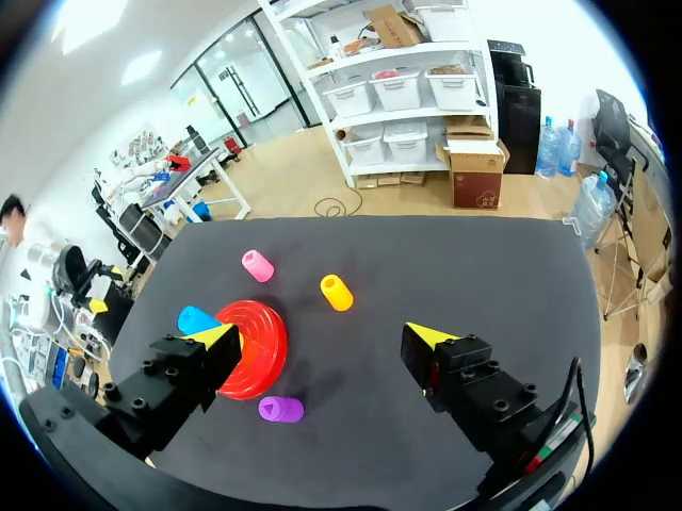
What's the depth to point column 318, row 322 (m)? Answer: 0.32
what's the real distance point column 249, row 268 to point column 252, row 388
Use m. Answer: 0.21
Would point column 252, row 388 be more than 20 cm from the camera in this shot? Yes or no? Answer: Yes.
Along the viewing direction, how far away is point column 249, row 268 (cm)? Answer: 39
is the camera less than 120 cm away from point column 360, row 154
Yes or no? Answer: No.
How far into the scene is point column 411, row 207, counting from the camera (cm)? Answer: 144
